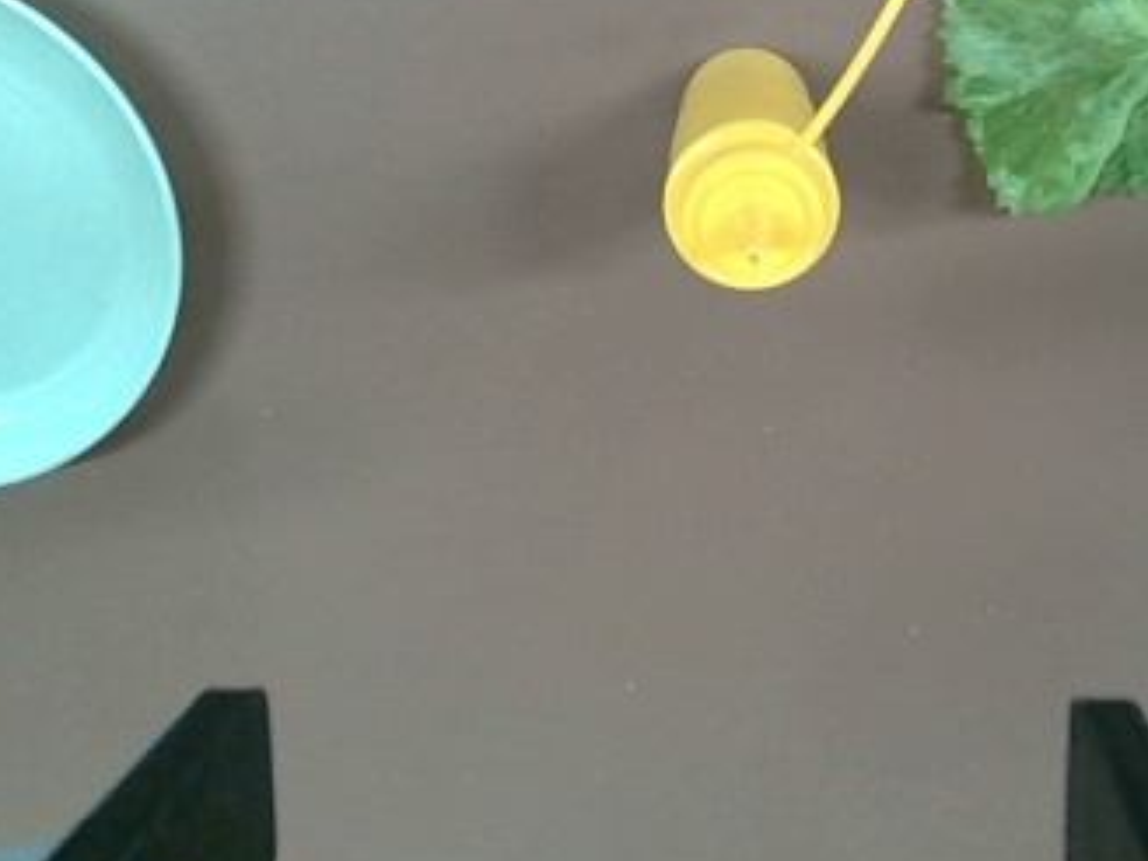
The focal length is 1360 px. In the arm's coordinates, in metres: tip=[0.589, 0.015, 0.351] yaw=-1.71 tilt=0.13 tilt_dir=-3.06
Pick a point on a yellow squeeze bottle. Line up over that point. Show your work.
Yellow squeeze bottle: pixel (750, 194)
Where the gripper would land: (700, 274)
Gap right in the image ≈ 0.013 m
Gap up in the image ≈ 0.021 m
Image right, in the arm's axes = (cos(yaw), sin(yaw)) = (cos(-1.71), sin(-1.71)) = (-0.139, -0.990)
Image up, in the arm's axes = (-sin(yaw), cos(yaw)) = (0.990, -0.139)
Move = gap right × image right + gap up × image up = 0.013 × (-0.139, -0.990) + 0.021 × (0.990, -0.139) = (0.019, -0.016) m
Target = tip + move = (0.589, 0.015) + (0.019, -0.016) = (0.608, -0.001) m
Distance to move = √(0.019² + (-0.016)²) = 0.025 m
Already lined up (within 0.02 m)? 0.025 ≥ 0.02, so no
